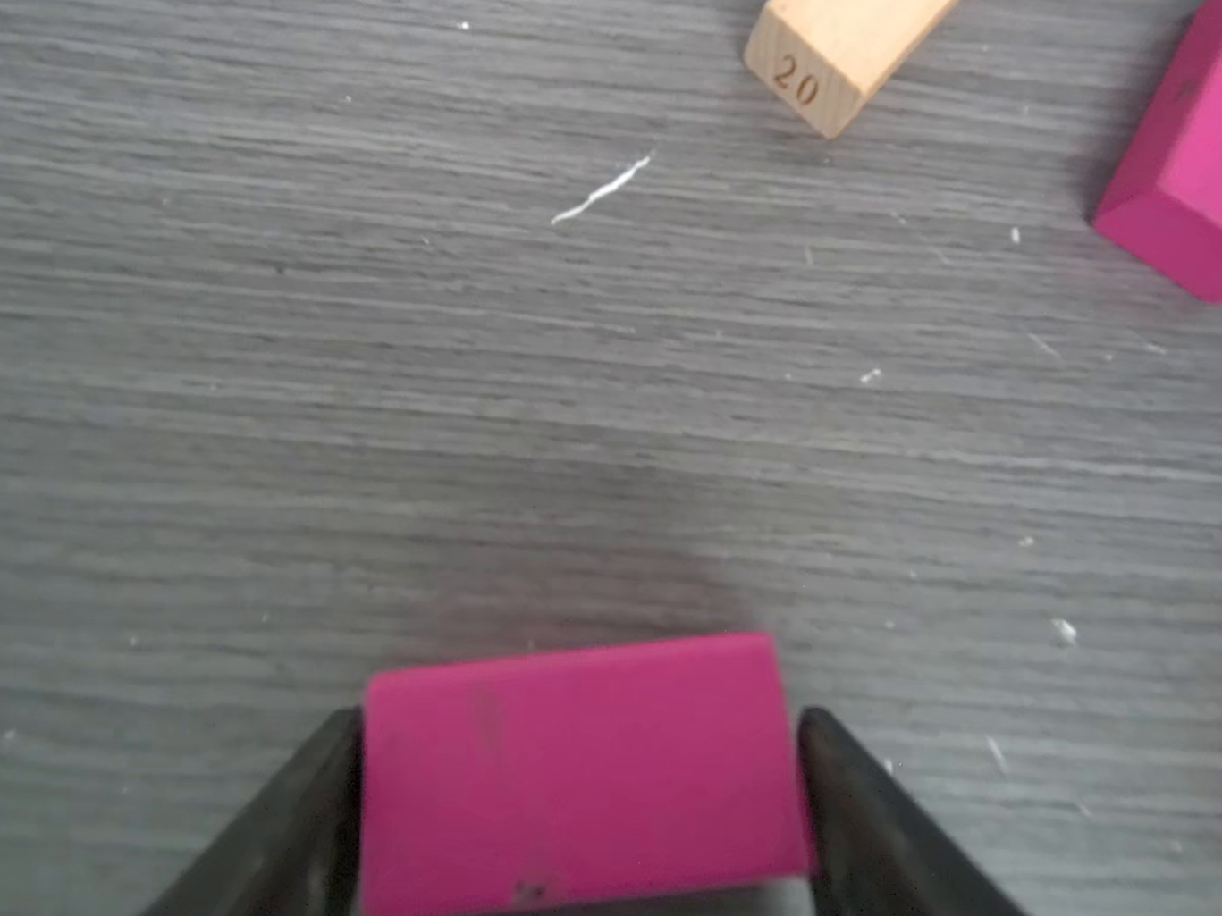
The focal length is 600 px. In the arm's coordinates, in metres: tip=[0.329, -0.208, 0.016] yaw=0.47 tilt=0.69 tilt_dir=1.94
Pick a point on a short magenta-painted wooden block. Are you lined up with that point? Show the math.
Short magenta-painted wooden block: pixel (576, 775)
Spot straight below the gripper: (569, 747)
Offset right in the picture ~ 0.000 m
Offset up in the picture ~ 0.002 m
Picture right, in the arm's axes = (cos(yaw), sin(yaw)) = (cos(0.47), sin(0.47)) = (0.892, 0.453)
Picture up, in the arm's axes = (-sin(yaw), cos(yaw)) = (-0.453, 0.892)
Move = offset right * picture right + offset up * picture up = 0.000 * (0.892, 0.453) + 0.002 * (-0.453, 0.892) = (-0.001, 0.002) m
Target = tip + move = (0.329, -0.208) + (-0.001, 0.002) = (0.328, -0.206) m
Distance to move = sqrt((-0.001)**2 + 0.002**2) = 0.002 m
Lined up (within 0.02 m)? 0.002 < 0.02, so yes
